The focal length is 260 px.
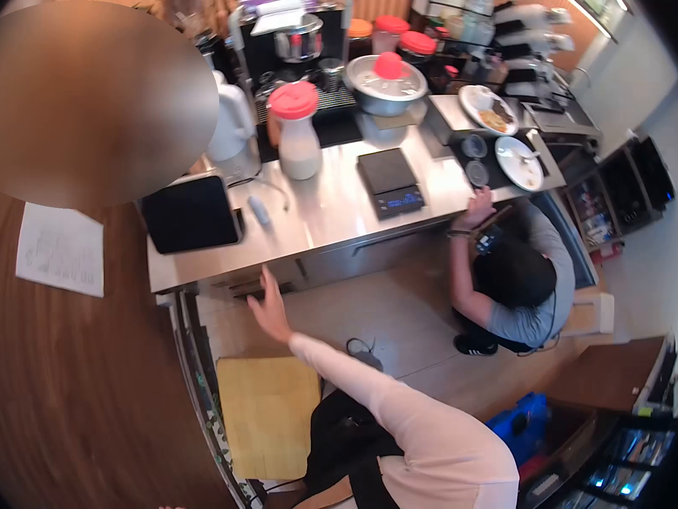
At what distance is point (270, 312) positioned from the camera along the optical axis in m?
0.50

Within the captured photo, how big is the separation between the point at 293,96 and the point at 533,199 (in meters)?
1.01

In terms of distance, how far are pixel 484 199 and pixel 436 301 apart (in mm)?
822

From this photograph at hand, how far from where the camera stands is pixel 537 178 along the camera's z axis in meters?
0.69

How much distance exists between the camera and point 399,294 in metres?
1.34

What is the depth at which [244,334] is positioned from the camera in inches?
49.75

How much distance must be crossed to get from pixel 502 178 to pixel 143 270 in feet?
3.92

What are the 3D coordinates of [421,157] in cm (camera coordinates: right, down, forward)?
(24.9, -28.7, 71.3)

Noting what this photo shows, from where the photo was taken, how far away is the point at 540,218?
71.8cm

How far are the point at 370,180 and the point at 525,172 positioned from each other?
0.58m

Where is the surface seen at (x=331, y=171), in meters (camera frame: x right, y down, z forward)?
(-0.028, -0.354, 1.081)

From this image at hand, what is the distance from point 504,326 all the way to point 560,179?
0.64 metres

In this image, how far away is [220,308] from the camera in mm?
1252

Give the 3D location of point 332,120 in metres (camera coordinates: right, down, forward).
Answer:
(-0.014, -0.372, 0.658)

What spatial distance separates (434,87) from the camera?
29.35 inches

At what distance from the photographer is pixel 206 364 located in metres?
0.97

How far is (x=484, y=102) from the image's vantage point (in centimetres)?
60.9

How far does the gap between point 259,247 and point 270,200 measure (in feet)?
0.58
